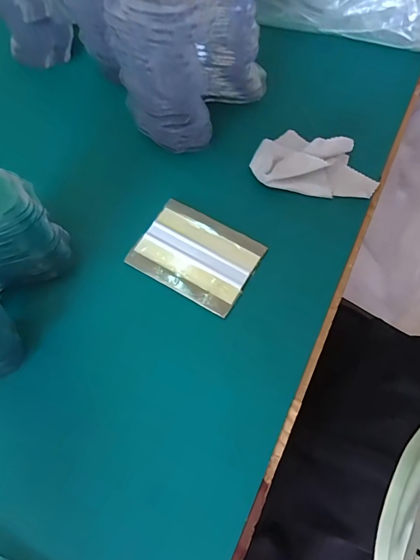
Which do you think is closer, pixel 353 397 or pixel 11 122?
pixel 353 397

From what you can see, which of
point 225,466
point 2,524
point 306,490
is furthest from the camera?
point 306,490

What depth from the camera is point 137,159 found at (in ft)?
1.595

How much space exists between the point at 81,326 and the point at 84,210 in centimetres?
22.5

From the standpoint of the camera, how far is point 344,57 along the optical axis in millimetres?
444

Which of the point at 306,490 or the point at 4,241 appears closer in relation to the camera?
the point at 4,241

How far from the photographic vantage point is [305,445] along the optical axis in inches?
14.82

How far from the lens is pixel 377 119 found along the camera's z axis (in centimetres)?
49.1

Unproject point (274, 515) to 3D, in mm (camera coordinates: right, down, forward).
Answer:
(65, 238, 379)

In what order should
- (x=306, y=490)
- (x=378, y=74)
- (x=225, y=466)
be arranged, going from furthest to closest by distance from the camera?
(x=378, y=74)
(x=306, y=490)
(x=225, y=466)

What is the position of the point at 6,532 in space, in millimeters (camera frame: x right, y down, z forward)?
(-137, 170, 253)

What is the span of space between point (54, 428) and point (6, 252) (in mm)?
141

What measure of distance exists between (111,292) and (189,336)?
0.086 meters

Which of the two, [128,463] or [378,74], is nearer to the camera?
[128,463]

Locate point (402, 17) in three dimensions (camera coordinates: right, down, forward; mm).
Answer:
(199, -271, 387)

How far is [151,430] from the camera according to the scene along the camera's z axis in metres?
0.310

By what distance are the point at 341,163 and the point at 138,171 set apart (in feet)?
0.846

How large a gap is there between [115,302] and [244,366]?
135 mm

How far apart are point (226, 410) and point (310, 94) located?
40.9 centimetres

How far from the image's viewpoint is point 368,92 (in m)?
0.469

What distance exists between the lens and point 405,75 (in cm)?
43.9

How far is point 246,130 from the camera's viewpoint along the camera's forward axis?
0.538 metres

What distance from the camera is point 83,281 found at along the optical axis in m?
0.347
